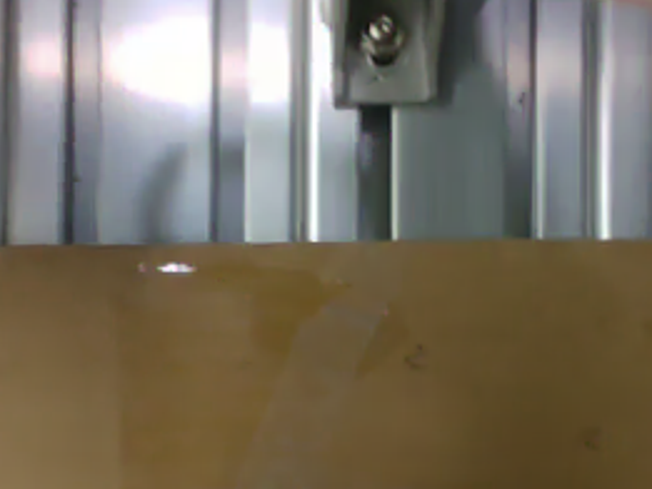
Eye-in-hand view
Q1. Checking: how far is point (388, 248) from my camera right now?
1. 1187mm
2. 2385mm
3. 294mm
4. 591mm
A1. 3.

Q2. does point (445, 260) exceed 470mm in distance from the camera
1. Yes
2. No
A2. 2.

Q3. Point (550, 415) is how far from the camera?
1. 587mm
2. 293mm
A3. 2.

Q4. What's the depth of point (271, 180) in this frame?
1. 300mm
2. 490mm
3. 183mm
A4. 1.

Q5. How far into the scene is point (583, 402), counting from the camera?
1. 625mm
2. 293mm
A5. 2.

